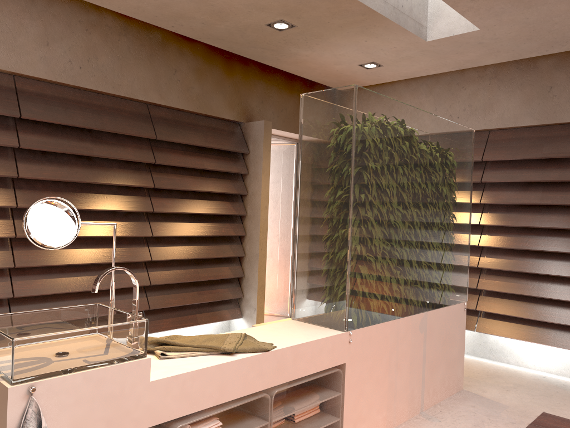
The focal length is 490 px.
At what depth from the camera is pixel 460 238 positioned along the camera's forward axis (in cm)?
332

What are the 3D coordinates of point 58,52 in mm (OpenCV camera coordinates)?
(-1532, -1091, 3341)

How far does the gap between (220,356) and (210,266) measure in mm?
2458

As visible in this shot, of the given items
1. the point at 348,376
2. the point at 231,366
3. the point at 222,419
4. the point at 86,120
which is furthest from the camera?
the point at 86,120

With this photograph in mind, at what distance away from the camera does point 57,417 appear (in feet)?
4.56

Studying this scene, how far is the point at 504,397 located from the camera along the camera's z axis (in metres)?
3.30

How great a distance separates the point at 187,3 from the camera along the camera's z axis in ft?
10.4

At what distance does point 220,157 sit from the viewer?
14.4 feet

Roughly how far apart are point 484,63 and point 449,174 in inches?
60.5

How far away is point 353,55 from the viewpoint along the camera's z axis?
409cm

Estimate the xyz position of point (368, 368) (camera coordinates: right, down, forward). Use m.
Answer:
(0.43, 0.80, 2.55)

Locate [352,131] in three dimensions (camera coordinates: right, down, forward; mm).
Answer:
(325, -400, 2390)

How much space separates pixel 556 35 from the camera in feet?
11.4

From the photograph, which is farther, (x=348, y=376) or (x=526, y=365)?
(x=526, y=365)

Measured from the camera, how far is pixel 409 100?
4.96m

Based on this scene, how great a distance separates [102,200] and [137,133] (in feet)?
1.86

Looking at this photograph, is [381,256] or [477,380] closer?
[381,256]

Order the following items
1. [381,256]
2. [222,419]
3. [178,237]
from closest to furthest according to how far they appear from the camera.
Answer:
1. [222,419]
2. [381,256]
3. [178,237]

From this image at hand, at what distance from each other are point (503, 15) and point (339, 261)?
2033 millimetres

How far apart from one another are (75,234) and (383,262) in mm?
1551

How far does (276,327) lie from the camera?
8.00ft

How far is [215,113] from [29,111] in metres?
1.58

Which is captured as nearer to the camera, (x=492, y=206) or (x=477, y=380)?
(x=477, y=380)
